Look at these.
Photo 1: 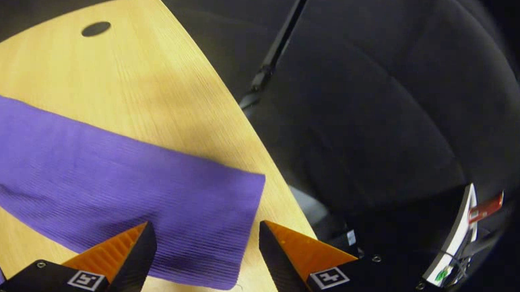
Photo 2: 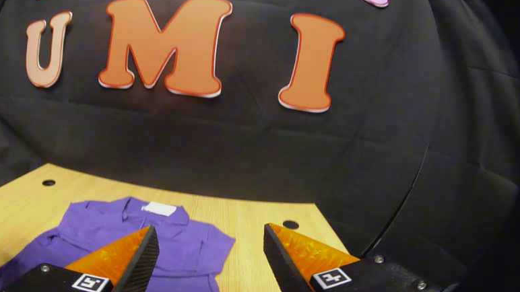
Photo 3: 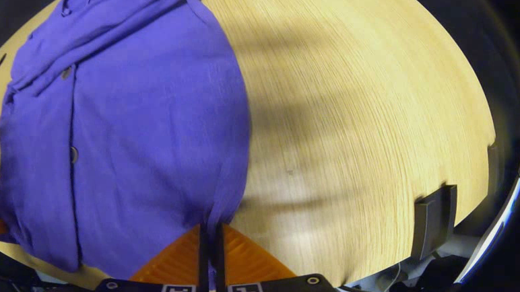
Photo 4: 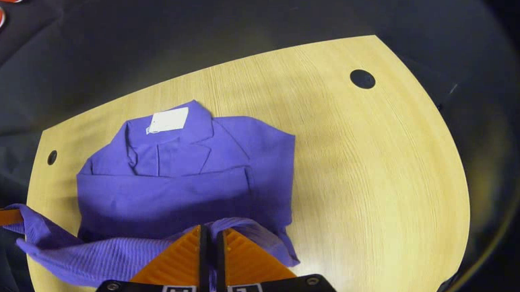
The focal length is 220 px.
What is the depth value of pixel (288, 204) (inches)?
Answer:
11.8 in
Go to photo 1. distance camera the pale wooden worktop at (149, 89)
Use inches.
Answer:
8.1 in
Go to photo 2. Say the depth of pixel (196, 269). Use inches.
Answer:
14.2 in
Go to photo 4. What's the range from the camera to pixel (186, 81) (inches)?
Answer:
17.9 in
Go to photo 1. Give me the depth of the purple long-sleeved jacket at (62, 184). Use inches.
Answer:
5.0 in
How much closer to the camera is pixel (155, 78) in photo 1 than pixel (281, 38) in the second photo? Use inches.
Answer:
11.3 in
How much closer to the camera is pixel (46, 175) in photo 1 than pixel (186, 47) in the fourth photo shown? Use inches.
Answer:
9.5 in
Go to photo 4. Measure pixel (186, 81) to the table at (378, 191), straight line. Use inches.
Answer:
18.1 in
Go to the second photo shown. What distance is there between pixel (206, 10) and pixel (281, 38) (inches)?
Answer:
8.2 in
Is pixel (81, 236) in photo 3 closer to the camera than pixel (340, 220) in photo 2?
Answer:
yep
